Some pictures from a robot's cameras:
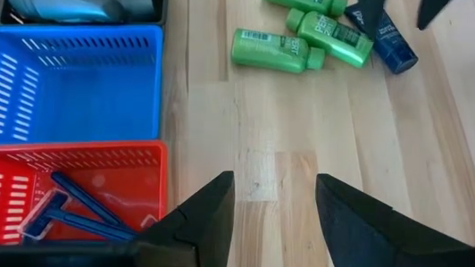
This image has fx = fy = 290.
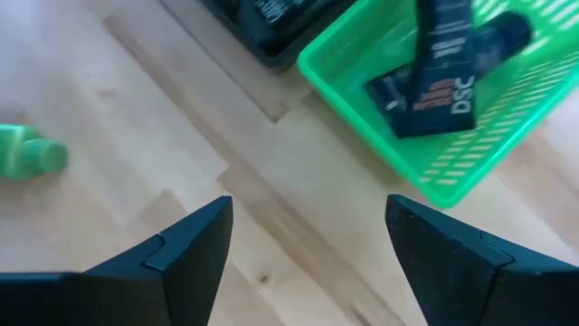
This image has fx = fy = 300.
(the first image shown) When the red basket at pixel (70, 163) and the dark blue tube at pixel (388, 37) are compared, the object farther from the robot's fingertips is the dark blue tube.
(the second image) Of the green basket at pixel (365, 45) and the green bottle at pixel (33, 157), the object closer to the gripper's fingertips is the green basket.
